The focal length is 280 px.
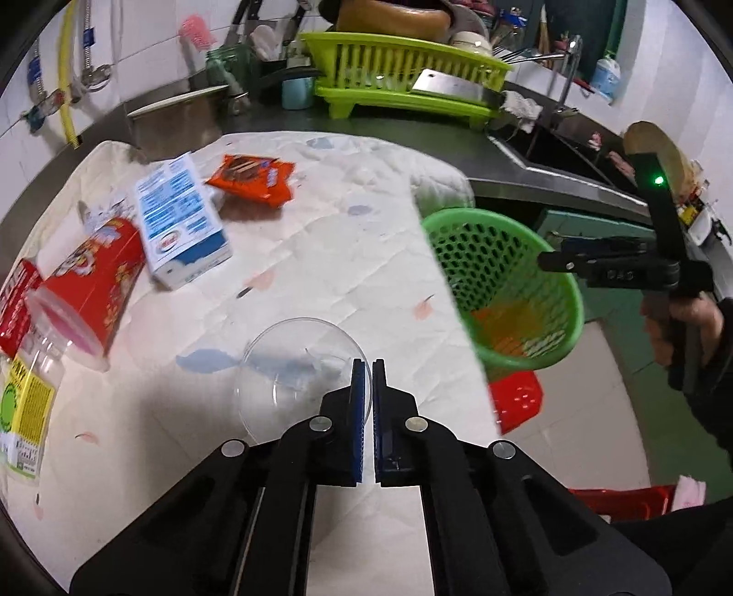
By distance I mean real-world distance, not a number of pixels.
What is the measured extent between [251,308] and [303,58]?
0.53 meters

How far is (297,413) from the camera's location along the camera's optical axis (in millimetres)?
146

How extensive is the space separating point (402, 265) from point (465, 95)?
1.446 feet

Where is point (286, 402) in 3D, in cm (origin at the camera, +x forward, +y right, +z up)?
(15.0, -4.8, -6.1)

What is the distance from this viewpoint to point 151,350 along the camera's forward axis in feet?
0.53

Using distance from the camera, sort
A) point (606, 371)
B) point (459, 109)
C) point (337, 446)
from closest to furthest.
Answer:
point (337, 446), point (459, 109), point (606, 371)

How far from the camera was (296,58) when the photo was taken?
40.7 centimetres

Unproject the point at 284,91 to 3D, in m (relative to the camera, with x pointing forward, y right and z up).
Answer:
(0.459, -0.177, 0.429)

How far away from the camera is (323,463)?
0.06m

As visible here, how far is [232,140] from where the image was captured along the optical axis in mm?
366

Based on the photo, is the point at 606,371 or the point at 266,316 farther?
the point at 606,371

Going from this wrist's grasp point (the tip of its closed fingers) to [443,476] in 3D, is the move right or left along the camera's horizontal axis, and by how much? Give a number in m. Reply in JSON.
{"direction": "right", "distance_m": 0.017}

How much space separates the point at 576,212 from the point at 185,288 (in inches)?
26.41

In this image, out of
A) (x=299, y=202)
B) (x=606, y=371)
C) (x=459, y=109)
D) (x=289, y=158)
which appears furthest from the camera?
(x=606, y=371)

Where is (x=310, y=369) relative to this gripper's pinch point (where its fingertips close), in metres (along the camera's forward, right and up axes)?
(0.029, -0.034, -0.008)

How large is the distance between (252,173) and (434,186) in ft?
0.78

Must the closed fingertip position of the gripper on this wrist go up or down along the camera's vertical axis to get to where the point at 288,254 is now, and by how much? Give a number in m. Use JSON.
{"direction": "up", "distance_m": 0.069}

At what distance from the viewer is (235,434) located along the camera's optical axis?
0.14 metres

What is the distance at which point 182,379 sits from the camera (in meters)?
0.15

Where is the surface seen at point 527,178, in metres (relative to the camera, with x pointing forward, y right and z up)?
(0.406, 0.275, 0.206)

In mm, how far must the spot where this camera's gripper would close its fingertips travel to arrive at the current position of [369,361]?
49

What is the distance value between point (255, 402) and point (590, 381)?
4.710 feet

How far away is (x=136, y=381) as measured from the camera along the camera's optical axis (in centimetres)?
14.6

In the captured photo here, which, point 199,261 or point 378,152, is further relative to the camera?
point 378,152

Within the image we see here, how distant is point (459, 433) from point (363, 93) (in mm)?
520

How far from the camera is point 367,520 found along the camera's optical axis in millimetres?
120

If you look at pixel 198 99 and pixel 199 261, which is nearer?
pixel 199 261
